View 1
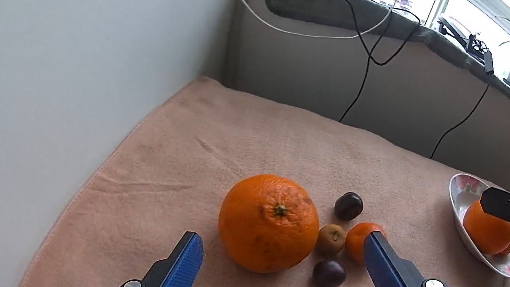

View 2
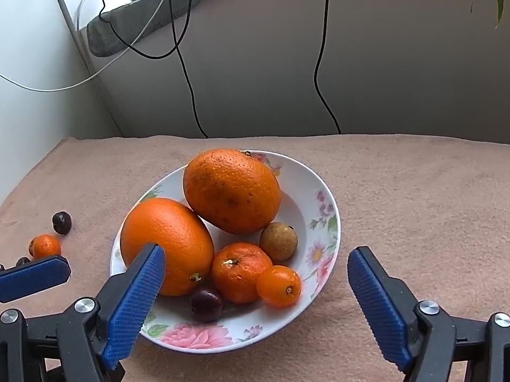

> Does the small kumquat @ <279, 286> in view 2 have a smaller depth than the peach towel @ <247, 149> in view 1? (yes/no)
yes
